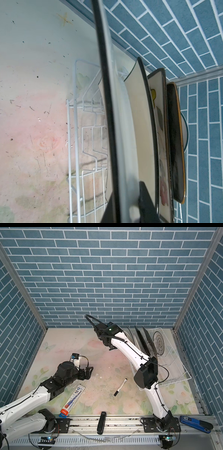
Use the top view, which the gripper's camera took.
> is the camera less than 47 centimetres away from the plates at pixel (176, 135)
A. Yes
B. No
A. Yes
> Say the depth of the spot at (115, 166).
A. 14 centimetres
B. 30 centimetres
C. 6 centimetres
C. 6 centimetres
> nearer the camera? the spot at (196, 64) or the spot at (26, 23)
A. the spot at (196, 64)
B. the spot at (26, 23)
B. the spot at (26, 23)
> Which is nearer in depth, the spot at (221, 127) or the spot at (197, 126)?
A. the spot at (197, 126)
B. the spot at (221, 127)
B. the spot at (221, 127)
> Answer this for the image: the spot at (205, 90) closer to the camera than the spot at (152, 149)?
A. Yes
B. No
B. No
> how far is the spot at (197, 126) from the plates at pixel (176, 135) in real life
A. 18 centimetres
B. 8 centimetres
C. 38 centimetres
C. 38 centimetres
